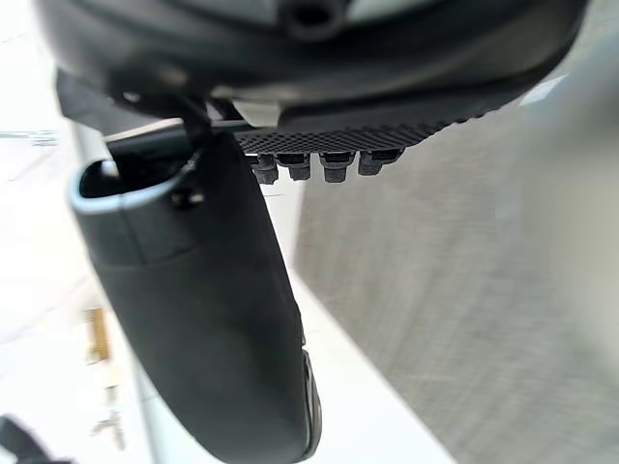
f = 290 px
Say whether pixel (x=384, y=70) sits closer to the lens than pixel (x=472, y=331) does. Yes or no?

Yes

If I drew a straight line from pixel (x=384, y=70) to pixel (x=472, y=101), how long would it be?

About 20 millimeters apart.

camera to pixel (x=193, y=428) distance pls

I'd say 60 millimeters.

Does pixel (x=376, y=373) or pixel (x=438, y=123) sit farther from the camera?

Pixel (x=376, y=373), by depth.

Depth reading at pixel (x=472, y=101)?

Roughly 54 millimeters.

310 millimeters: is pixel (x=580, y=53) farther than that from the camera? Yes or no?

Yes

